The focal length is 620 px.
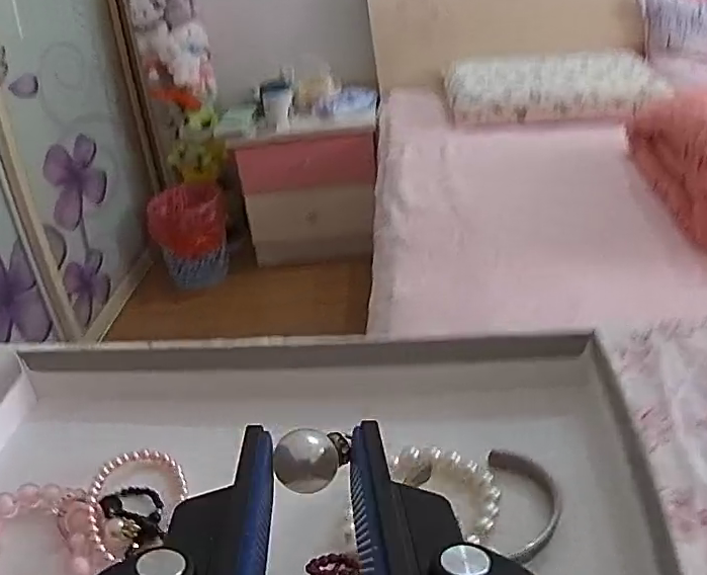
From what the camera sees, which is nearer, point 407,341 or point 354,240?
point 407,341

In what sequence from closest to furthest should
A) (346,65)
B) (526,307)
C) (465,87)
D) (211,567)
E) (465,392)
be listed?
1. (211,567)
2. (465,392)
3. (526,307)
4. (465,87)
5. (346,65)

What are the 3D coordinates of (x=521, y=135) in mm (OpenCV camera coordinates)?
(436, -391, 1543)

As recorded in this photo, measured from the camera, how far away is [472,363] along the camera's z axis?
0.304 m

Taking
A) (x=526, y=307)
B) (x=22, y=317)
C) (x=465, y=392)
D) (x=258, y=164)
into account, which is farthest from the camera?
(x=258, y=164)

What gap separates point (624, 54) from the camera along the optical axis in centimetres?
180.8

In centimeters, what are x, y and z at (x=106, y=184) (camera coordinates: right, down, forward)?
(-79.9, -33.6, 190.3)

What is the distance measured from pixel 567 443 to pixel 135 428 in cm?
21.9

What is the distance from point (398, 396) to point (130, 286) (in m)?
1.866

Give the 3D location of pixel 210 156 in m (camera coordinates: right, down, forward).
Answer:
(-0.469, -0.435, 2.003)

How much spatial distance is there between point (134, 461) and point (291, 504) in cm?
8.8

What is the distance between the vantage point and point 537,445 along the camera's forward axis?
272 mm

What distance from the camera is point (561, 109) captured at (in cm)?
157.2

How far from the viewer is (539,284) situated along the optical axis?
962mm

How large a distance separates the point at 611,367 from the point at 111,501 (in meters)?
0.232

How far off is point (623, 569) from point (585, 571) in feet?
0.050

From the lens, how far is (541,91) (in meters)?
1.585

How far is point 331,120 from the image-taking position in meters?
1.842

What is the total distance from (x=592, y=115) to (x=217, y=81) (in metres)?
1.281

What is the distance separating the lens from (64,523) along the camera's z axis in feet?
0.796

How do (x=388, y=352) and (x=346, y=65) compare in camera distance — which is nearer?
(x=388, y=352)

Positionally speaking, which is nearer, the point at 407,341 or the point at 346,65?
the point at 407,341

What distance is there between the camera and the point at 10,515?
253 millimetres
